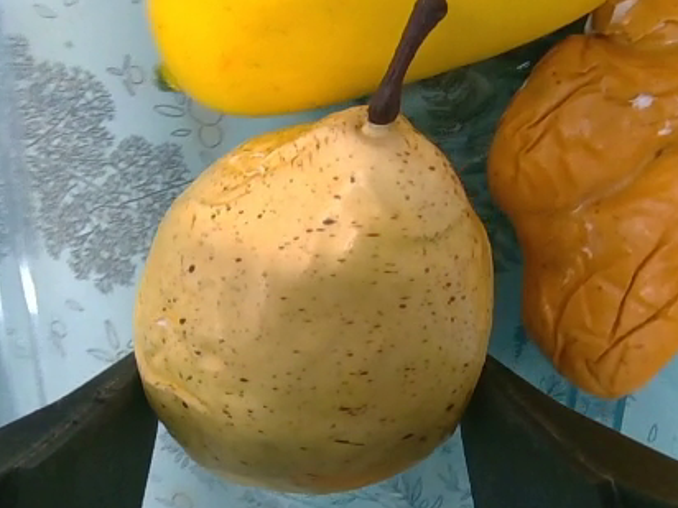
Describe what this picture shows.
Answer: A close-up view shows two dark gripper fingers on either side of a pale yellow pear with a brown stem. A bright yellow, smooth object lies above it, and a wrinkled orange-brown object sits to the right. They rest on a light blue surface printed with grey trees and leaves.
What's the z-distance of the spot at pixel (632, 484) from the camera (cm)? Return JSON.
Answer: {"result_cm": 7.4}
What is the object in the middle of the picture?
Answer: A pear, possibly artificial
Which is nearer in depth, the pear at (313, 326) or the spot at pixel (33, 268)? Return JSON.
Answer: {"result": "pear at (313, 326)"}
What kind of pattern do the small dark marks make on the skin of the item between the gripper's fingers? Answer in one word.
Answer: Speckled
